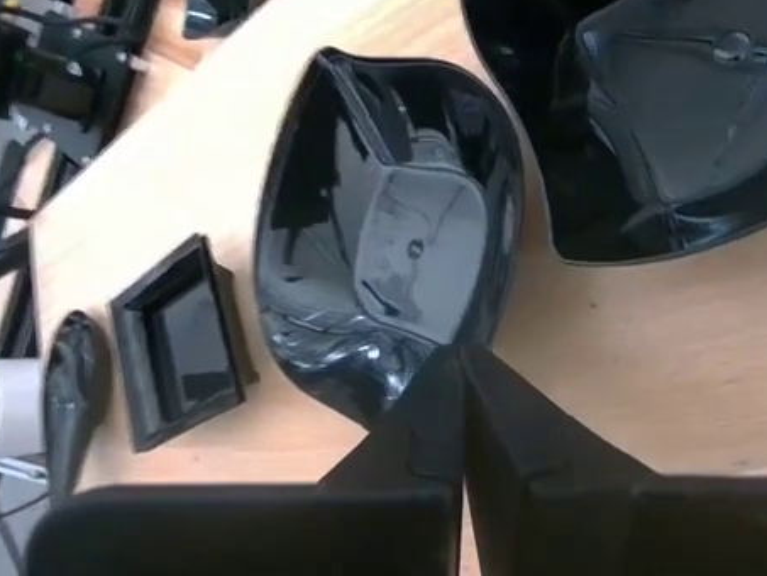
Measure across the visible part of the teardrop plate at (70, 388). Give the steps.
Real size ≈ 7.6 cm
Edges: (77, 312), (77, 481)
Size in pixels = 481 - 312 = 169 px
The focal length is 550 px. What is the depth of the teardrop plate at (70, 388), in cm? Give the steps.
Depth = focal length × real size / size in pixels = 550 × 7.6 / 169 = 24.7 cm
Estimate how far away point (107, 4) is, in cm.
55.3
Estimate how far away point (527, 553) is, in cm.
6.4
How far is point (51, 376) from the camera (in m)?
0.256
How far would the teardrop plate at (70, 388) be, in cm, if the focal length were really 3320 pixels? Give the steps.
Depth = focal length × real size / size in pixels = 3320 × 7.6 / 169 = 149.3 cm
